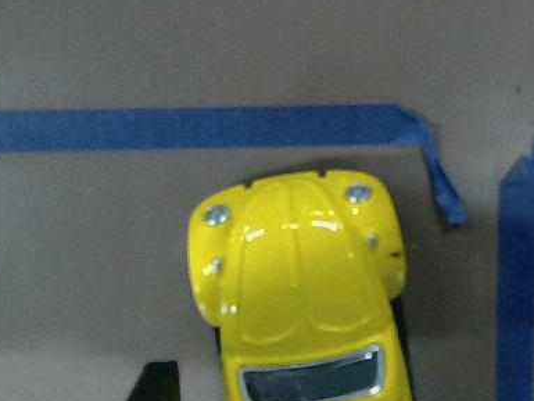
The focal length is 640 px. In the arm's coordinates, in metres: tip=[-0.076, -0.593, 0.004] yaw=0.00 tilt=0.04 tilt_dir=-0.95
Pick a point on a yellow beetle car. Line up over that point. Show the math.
Yellow beetle car: at (300, 333)
Where the gripper would land: (365, 373)
Offset right in the image ≈ -0.016 m
Offset up in the image ≈ 0.021 m
Image right, in the arm's axes = (cos(yaw), sin(yaw)) = (cos(0.00), sin(0.00)) = (1.000, 0.000)
Image up, in the arm's axes = (-sin(yaw), cos(yaw)) = (0.000, 1.000)
Move = offset right × image right + offset up × image up = -0.016 × (1.000, 0.000) + 0.021 × (0.000, 1.000) = (-0.016, 0.021) m
New position = tip + move = (-0.076, -0.593) + (-0.016, 0.021) = (-0.092, -0.572) m
Length of the move = √((-0.016)² + 0.021²) = 0.026 m
Lined up to begin with (within 0.02 m)? 0.026 ≥ 0.02, so no
